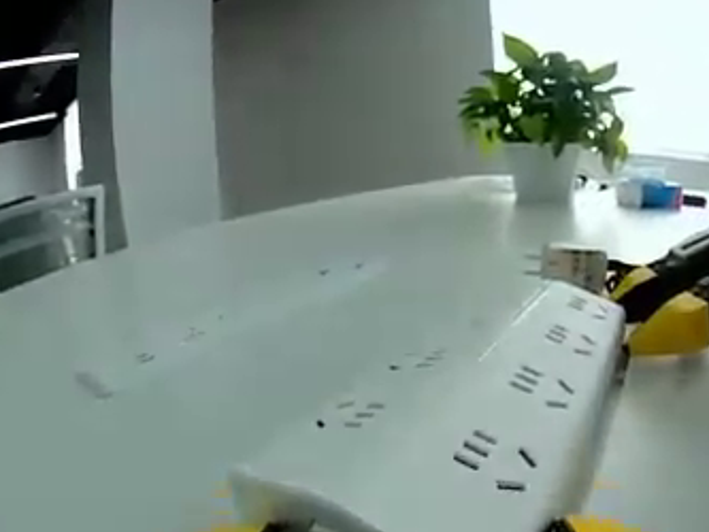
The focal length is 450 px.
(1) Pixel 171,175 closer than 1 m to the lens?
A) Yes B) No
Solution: B
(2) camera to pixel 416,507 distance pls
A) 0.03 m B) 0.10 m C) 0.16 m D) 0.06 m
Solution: B
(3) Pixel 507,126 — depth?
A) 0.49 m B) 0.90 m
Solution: B
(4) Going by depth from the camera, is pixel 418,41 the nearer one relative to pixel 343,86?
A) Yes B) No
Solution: A
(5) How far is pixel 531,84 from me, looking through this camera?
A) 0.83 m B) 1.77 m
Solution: A
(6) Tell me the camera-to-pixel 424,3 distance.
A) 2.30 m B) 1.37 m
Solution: A
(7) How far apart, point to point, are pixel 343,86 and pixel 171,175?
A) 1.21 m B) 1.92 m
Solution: A
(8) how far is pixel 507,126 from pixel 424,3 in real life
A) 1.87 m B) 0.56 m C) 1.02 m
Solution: A
